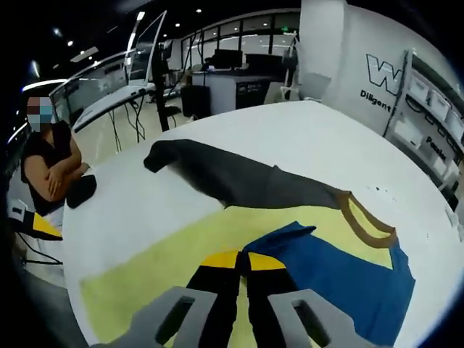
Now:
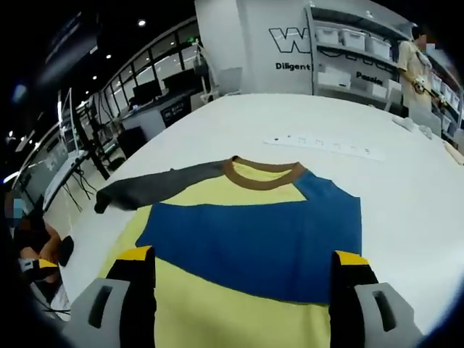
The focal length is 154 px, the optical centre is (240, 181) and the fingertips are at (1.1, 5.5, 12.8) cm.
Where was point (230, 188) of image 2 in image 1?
[337, 222]
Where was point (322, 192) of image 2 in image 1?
[401, 267]
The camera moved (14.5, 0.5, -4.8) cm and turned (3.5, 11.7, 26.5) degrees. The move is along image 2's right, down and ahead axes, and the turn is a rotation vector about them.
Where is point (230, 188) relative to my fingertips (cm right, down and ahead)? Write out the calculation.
Same point in image 1: (337, 222)
Lens distortion: too large to triangulate
Depth: about 24.2 cm
Right of the camera = (x - centre x) * depth / focal length = (230 - 240) * 24.2 / 154 = -1.6 cm
Down from the camera = (y - centre y) * depth / focal length = (188 - 181) * 24.2 / 154 = 1.1 cm
Offset = (right, down, depth) - fingertips = (-1.6, 1.1, 24.2) - (1.1, 5.5, 12.8) = (-2.7, -4.4, 11.4) cm
If I closed now, would that point be between the fingertips? no
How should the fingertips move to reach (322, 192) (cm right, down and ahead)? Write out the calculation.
Same point in image 1: (401, 267)
Lens distortion: too large to triangulate
Depth: about 20.2 cm
Right of the camera: about 12.1 cm
Down from the camera: about 1.6 cm
Offset = (right, down, depth) - fingertips = (12.1, 1.6, 20.2) - (1.1, 5.5, 12.8) = (11.0, -3.9, 7.4) cm
If I closed now, would that point be between the fingertips? no
